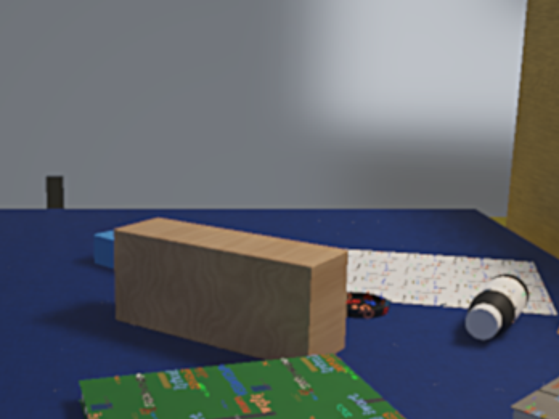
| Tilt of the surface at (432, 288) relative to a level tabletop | 0° |
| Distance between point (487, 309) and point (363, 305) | 6 in |
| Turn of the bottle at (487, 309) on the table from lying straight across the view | 63° |
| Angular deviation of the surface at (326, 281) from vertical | 0° |
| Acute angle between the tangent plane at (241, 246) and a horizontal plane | 2° |
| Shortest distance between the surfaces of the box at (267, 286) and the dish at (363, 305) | 3 in |
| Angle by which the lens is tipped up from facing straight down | 78° |
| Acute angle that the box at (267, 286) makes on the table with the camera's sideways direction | 32° |
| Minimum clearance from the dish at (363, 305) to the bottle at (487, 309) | 3 in |
